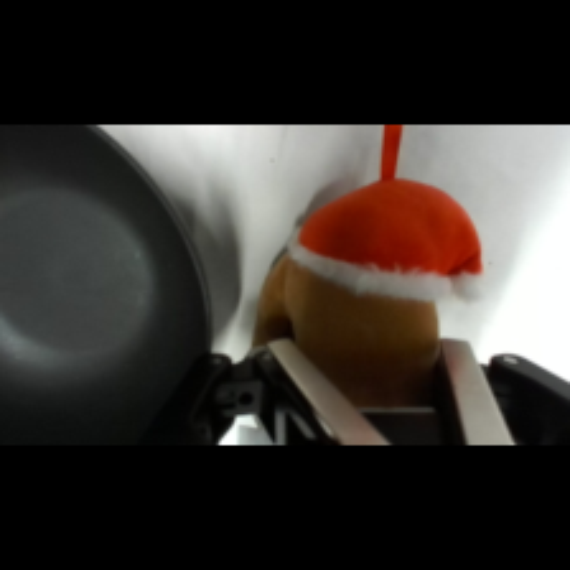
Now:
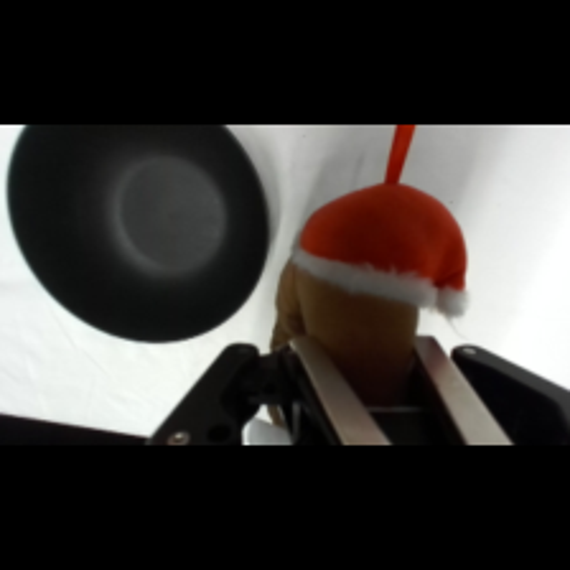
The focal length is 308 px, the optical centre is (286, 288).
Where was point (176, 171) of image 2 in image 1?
[72, 209]
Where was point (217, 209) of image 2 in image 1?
[139, 266]
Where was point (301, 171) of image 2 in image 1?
[268, 210]
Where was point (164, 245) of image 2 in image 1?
[60, 318]
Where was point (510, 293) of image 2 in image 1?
out of view
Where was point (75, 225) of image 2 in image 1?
out of view
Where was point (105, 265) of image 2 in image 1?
out of view
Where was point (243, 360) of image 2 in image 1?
on the gripper
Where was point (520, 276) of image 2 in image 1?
out of view
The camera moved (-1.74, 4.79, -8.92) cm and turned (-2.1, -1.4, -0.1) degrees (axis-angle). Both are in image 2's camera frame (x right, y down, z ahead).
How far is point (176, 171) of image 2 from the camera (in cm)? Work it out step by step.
In image 1: (72, 209)
Lens distortion: small
Corrected for the turn = (72, 209) rotated by (2.1, 1.4, 0.1) degrees = (81, 198)
Shift in x = 81 - 176 = -95 px
Pixels from centre = 81 - 286 = -205 px
Depth = (focal length · move right - pixels from centre · move ahead) / shift = (308 · (-1.74) - (-205) · (-8.92)) / (-95) = (-535.92 - 1828.6) / (-95) = -2364.52 / (-95) = 24.9 cm
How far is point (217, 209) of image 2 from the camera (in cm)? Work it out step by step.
In image 1: (139, 266)
Lens distortion: small
Corrected for the turn = (139, 266) rotated by (2.1, 1.4, 0.1) degrees = (148, 255)
Shift in x = 148 - 217 = -69 px
Pixels from centre = 148 - 286 = -138 px
Depth = (focal length · move right - pixels from centre · move ahead) / shift = (308 · (-1.74) - (-138) · (-8.92)) / (-69) = (-535.92 - 1230.96) / (-69) = -1766.88 / (-69) = 25.6 cm
